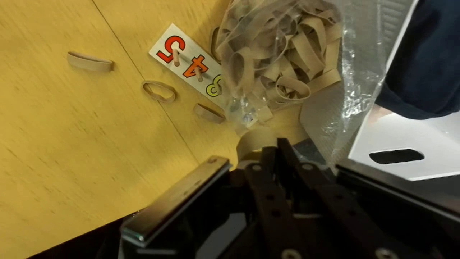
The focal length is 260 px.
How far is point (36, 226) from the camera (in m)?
0.52
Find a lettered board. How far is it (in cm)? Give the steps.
Position in the image: (195, 58)
Opposite edges: (185, 81), (207, 53)
Apparent span = √((207 - 185)² + (81 - 53)²) = 36 px
Real span ≈ 5.2 cm
Distance = focal length × real span / apparent span = 260 × 5.2 / 36 = 37.6 cm
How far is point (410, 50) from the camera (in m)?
0.27
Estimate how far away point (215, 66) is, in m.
0.39
